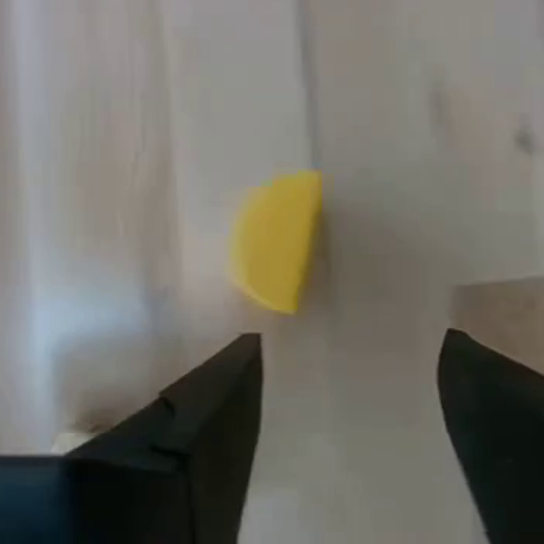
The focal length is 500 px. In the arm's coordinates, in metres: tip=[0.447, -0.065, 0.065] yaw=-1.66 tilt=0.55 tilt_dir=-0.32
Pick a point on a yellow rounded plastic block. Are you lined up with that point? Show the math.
Yellow rounded plastic block: at (282, 207)
Going straight down, the gripper lands at: (310, 360)
Error right in the picture ≈ -0.012 m
Error up in the picture ≈ 0.043 m
Picture right, in the arm's axes = (cos(yaw), sin(yaw)) = (cos(-1.66), sin(-1.66)) = (-0.089, -0.996)
Picture up, in the arm's axes = (-sin(yaw), cos(yaw)) = (0.996, -0.089)
Move = error right * picture right + error up * picture up = -0.012 * (-0.089, -0.996) + 0.043 * (0.996, -0.089) = (0.044, 0.008) m
Goal = tip + move = (0.447, -0.065) + (0.044, 0.008) = (0.491, -0.057) m
Distance to move = sqrt(0.044^2 + 0.008^2) = 0.045 m
Lined up (within 0.02 m)? 0.045 >= 0.02, so no
